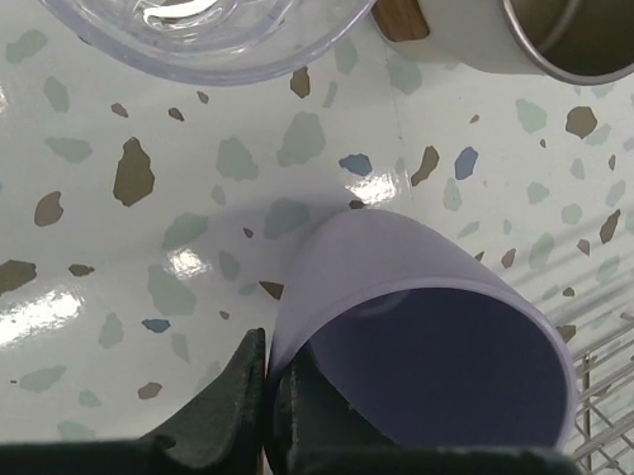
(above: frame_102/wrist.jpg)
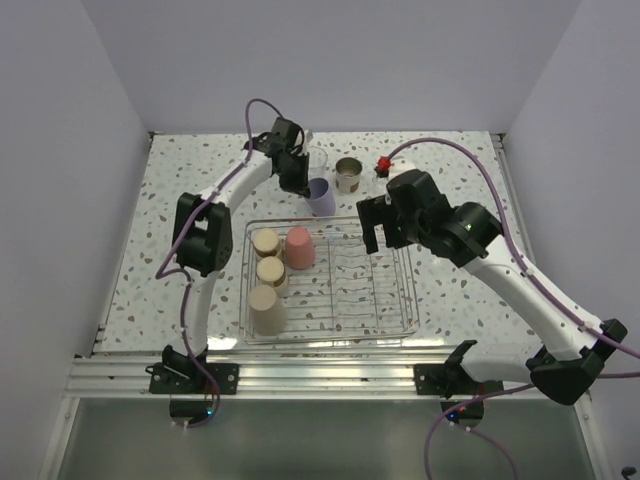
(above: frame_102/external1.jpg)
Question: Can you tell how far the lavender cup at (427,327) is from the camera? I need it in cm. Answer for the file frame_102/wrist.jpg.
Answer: 18.1 cm

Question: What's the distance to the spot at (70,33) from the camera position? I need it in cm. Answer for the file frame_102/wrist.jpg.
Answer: 16.3 cm

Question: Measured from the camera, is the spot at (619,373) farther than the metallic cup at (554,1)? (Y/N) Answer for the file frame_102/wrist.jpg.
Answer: Y

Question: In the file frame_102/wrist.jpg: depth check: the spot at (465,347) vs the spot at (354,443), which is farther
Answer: the spot at (465,347)

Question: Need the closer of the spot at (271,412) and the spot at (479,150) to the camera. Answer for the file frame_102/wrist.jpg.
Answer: the spot at (271,412)

